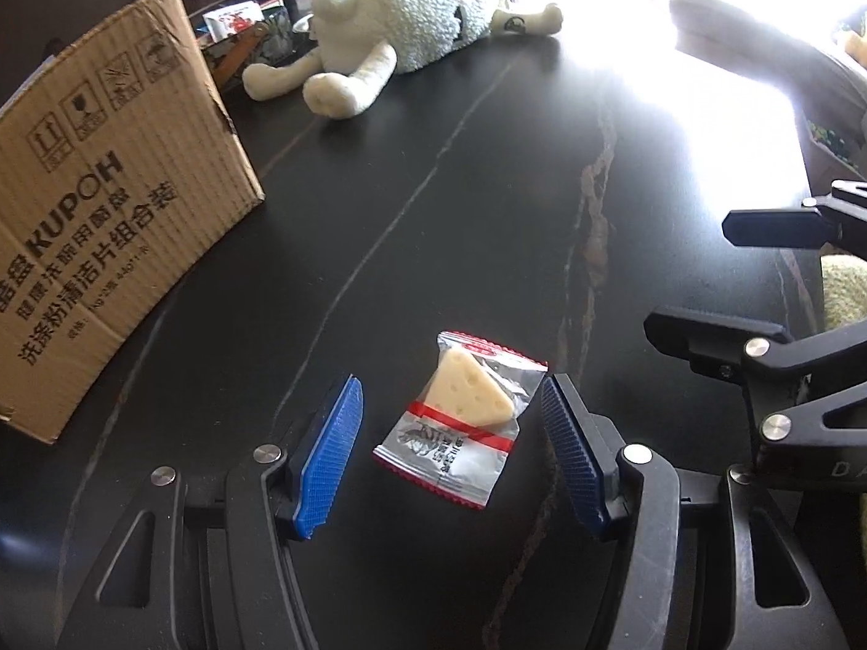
Check whether the width of the cheese snack is under 7 cm.
Yep
Identify the one closer to the camera: the cheese snack or the table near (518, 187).
Should be the cheese snack.
How much distance lies between the table and the cheese snack near (460, 418), point to point in cm?
Around 13 cm, point to point.
